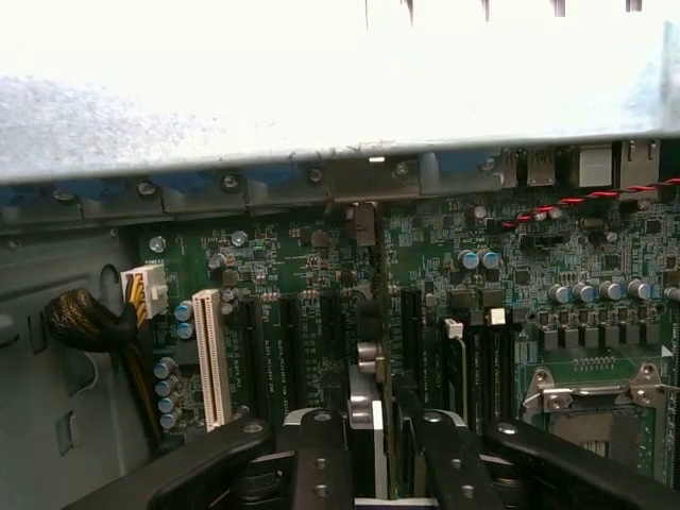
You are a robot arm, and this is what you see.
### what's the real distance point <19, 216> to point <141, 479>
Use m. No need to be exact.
0.07

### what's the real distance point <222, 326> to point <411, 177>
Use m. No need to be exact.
0.15

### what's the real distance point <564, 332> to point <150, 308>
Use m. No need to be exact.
0.20

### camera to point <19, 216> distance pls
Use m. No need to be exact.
0.10

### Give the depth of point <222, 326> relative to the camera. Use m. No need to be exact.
0.21

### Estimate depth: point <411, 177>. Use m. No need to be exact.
0.10

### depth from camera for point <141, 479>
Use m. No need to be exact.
0.08

